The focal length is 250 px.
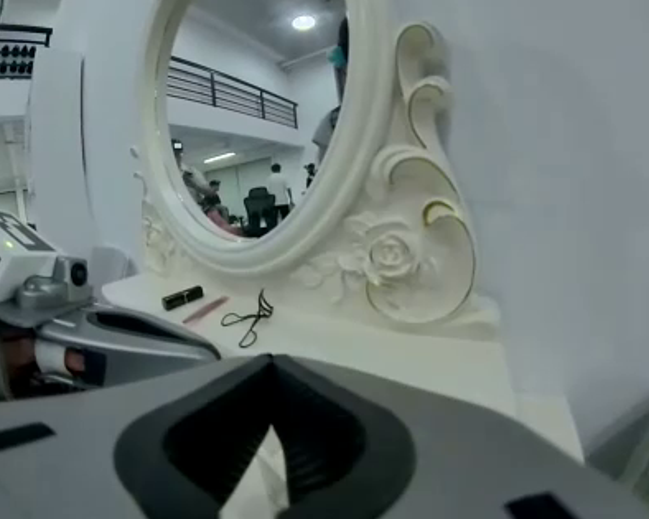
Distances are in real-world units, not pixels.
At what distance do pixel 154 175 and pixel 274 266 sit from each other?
34.9cm

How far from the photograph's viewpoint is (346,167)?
0.819ft

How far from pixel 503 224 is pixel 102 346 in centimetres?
34.8

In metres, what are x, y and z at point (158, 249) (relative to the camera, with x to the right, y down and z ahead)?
(-0.367, -0.015, 0.477)

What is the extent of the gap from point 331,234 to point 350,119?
130 mm

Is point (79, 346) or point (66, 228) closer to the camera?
point (79, 346)

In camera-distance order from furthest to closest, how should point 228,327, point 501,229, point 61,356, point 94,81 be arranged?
point 94,81, point 228,327, point 501,229, point 61,356

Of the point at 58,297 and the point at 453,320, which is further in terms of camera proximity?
the point at 453,320

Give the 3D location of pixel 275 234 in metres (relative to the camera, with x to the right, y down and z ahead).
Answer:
(-0.062, -0.032, 0.315)

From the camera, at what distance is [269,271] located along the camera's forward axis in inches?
13.57

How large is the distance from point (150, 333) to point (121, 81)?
79.7 centimetres

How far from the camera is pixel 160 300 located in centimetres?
38.7

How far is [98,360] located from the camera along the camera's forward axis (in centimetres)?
9.5

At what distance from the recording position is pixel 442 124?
23.9cm

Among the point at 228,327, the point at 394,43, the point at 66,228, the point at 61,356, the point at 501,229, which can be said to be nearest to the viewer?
the point at 61,356

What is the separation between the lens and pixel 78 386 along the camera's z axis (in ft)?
0.30

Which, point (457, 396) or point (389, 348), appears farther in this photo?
point (389, 348)

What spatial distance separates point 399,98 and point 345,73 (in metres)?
0.09

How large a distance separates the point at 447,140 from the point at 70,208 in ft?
4.53

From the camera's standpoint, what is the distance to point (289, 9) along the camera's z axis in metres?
0.26

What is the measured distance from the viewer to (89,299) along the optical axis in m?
0.14

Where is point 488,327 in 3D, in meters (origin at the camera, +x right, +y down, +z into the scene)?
(0.173, 0.073, 0.247)

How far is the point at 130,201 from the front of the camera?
0.57m
